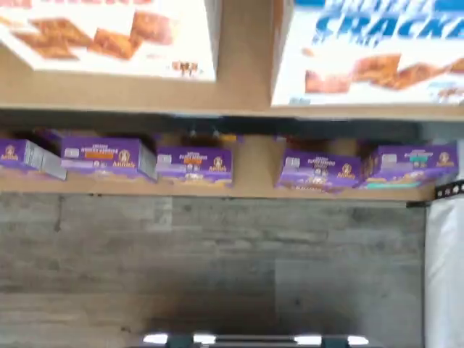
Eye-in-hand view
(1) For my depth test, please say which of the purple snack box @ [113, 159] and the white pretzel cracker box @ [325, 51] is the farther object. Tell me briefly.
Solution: The purple snack box is farther.
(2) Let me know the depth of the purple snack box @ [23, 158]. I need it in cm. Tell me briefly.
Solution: Estimated at 79.1 cm.
